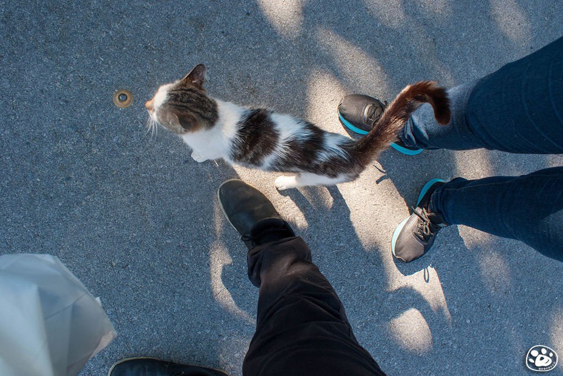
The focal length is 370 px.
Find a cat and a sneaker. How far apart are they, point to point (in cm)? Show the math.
Cat: at (282, 132), depth ≈ 78.2 cm
Sneaker: at (159, 369), depth ≈ 84.0 cm
Gap in the image plane ≈ 59.7 cm
Depth gap = 84.0 - 78.2 = 5.8 cm
Straight-line distance = √(gap in the image plane² + depth gap²) = √(59.7² + 5.8²) = 60.0 cm
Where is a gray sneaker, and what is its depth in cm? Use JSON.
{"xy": [418, 227], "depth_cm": 91.1}
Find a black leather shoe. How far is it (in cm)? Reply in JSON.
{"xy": [252, 214], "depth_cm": 86.9}
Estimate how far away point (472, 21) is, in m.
1.000
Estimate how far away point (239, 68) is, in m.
0.923
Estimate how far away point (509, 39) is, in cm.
101.6
